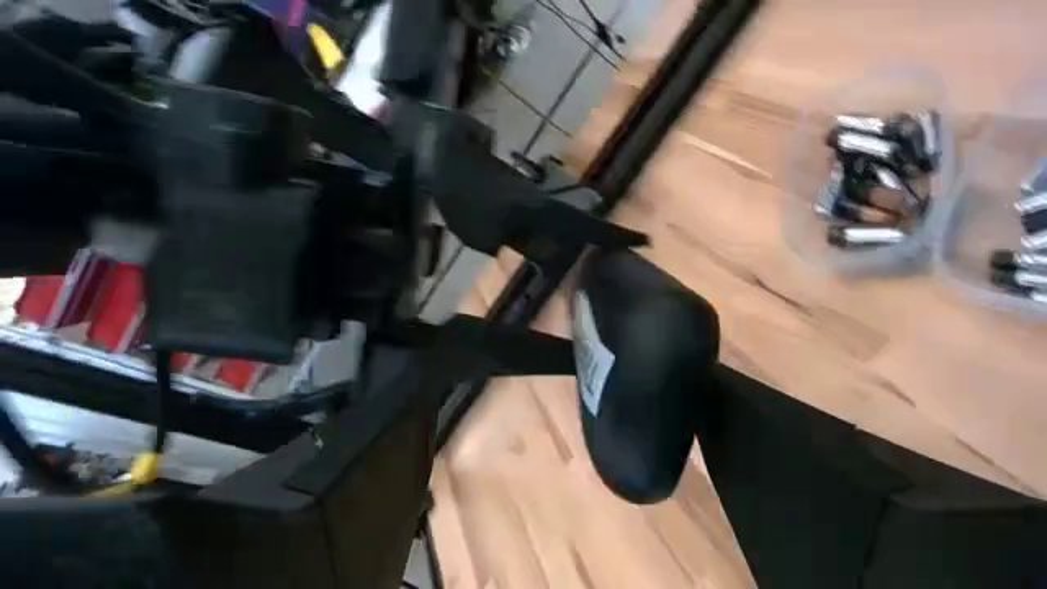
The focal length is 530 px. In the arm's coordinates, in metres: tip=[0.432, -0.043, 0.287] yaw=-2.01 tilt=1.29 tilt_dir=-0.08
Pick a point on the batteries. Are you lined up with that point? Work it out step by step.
Batteries: at (874, 180)
Spot straight below the gripper: below the picture
Error right in the picture ≈ 0.057 m
Error up in the picture ≈ 0.251 m
Picture right, in the arm's axes = (cos(yaw), sin(yaw)) = (cos(-2.01), sin(-2.01)) = (-0.425, -0.905)
Picture up, in the arm's axes = (-sin(yaw), cos(yaw)) = (0.905, -0.425)
Move = error right × picture right + error up × picture up = 0.057 × (-0.425, -0.905) + 0.251 × (0.905, -0.425) = (0.203, -0.158) m
Target = tip + move = (0.432, -0.043) + (0.203, -0.158) = (0.635, -0.201) m
Distance to move = √(0.203² + (-0.158)²) = 0.257 m
Lined up (within 0.02 m)? 0.257 ≥ 0.02, so no
